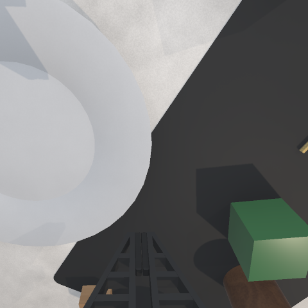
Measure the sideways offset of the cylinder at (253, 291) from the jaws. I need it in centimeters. 10.1 centimeters right
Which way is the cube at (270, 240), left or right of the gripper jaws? right
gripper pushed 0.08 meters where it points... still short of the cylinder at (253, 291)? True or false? false
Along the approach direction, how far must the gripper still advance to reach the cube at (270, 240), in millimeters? 34 millimeters
